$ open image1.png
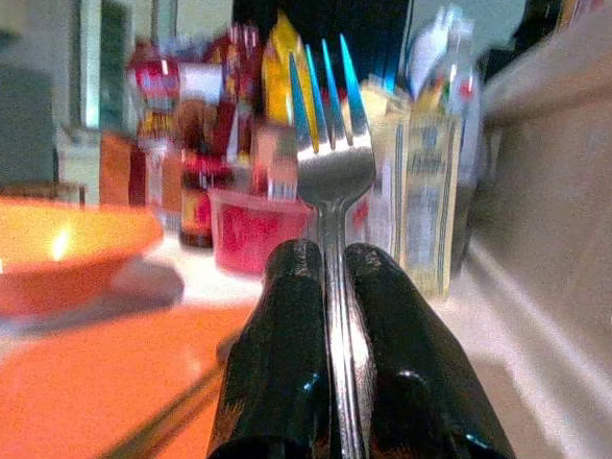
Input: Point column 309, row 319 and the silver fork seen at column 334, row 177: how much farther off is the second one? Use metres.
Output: 0.055
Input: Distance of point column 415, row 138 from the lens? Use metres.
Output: 0.388
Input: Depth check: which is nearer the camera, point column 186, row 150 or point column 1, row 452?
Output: point column 1, row 452
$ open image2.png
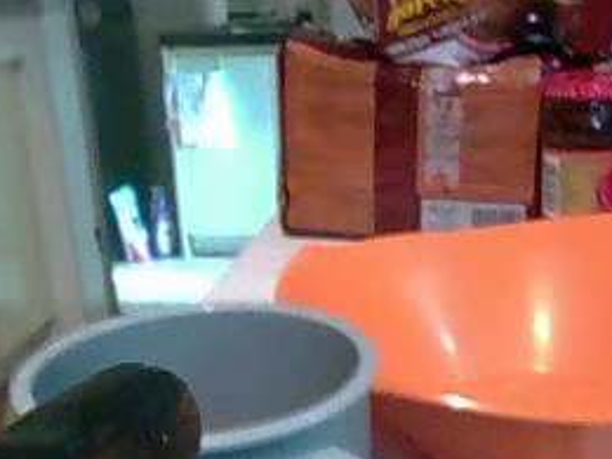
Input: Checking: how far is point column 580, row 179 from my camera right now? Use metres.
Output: 0.515
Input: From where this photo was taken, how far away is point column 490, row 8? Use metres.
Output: 0.554
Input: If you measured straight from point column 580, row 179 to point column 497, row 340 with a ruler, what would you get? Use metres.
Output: 0.165
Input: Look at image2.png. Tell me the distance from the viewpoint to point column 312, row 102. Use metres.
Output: 0.595
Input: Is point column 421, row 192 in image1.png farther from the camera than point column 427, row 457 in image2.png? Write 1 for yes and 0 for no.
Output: 1
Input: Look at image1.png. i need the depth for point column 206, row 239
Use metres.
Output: 0.504
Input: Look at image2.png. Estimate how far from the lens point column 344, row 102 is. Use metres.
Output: 0.587
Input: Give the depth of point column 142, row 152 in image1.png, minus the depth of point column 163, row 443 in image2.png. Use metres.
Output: 0.468
